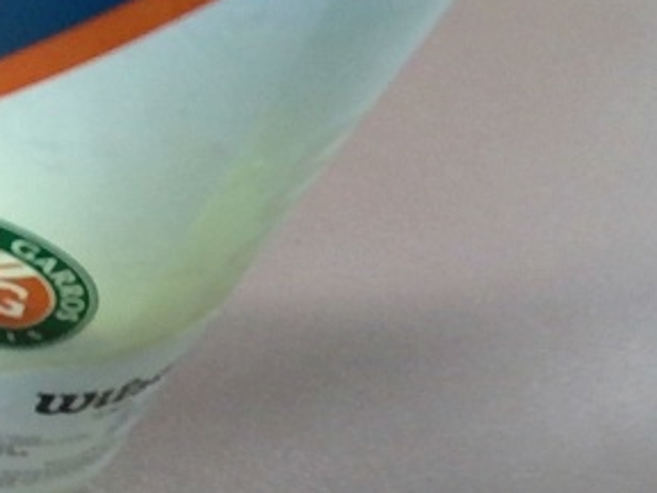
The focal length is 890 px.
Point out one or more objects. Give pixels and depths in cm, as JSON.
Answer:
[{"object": "upright ball can", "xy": [96, 99], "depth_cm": 9.4}, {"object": "brown table", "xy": [644, 325], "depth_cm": 38.4}]

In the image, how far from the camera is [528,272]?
1.204ft

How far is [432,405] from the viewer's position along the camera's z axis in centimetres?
30.3

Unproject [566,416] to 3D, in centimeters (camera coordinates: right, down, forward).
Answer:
(8.9, 6.4, 33.2)

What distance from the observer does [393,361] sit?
0.31m

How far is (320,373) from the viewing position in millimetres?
288

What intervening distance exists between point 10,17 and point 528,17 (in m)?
0.43

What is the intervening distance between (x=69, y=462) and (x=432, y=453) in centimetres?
14.6

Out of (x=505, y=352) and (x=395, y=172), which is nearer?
(x=505, y=352)

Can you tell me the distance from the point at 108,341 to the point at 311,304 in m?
0.17

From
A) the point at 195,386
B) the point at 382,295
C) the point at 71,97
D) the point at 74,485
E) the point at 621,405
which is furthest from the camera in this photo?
the point at 621,405

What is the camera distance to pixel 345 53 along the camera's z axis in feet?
0.32

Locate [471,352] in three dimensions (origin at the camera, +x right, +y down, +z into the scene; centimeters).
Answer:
(5.2, 3.9, 32.6)

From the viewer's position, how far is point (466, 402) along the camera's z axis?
312 millimetres

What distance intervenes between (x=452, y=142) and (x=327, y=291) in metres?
0.12

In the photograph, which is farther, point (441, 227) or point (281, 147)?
point (441, 227)

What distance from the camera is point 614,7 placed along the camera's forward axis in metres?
0.54

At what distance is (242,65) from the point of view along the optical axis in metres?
0.09
